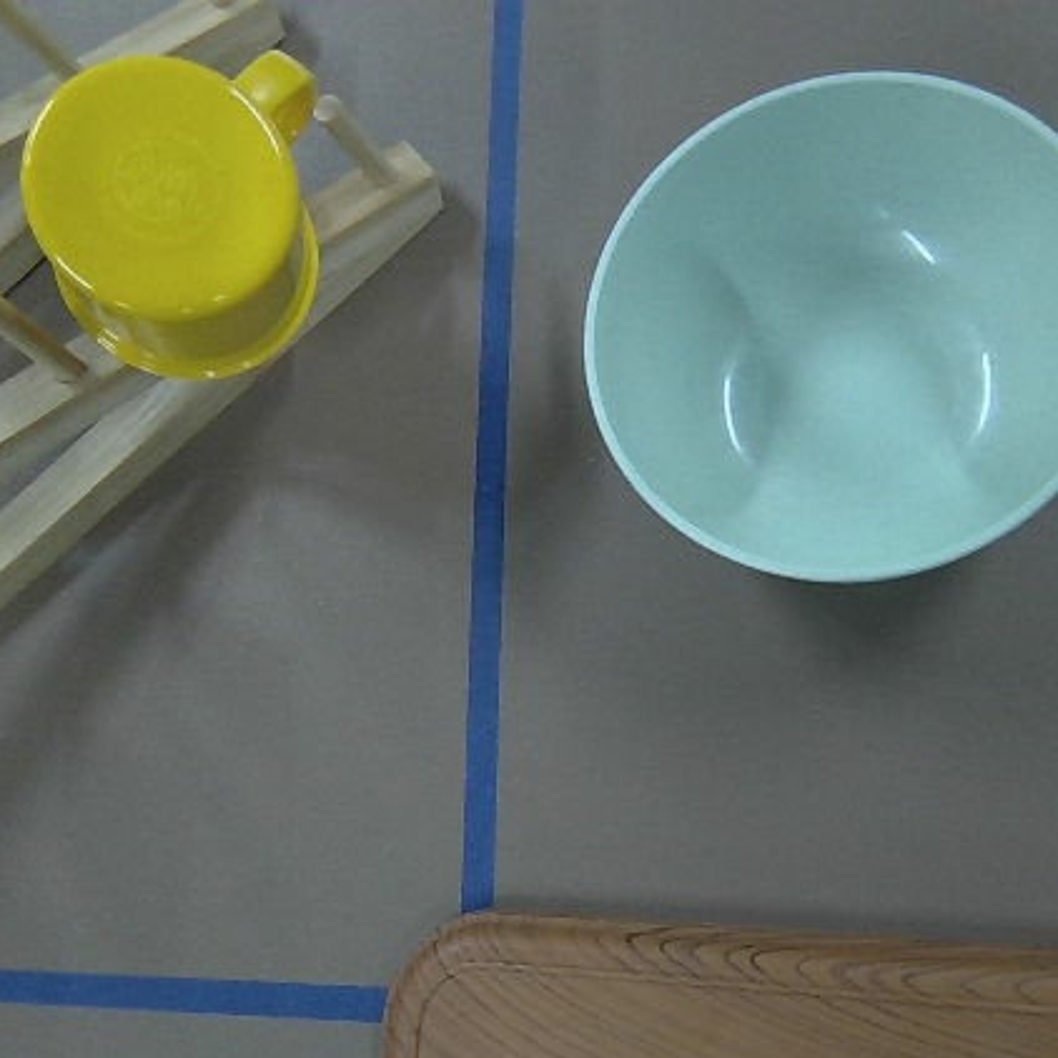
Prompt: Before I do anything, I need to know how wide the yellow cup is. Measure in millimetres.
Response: 67

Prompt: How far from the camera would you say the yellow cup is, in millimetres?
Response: 295

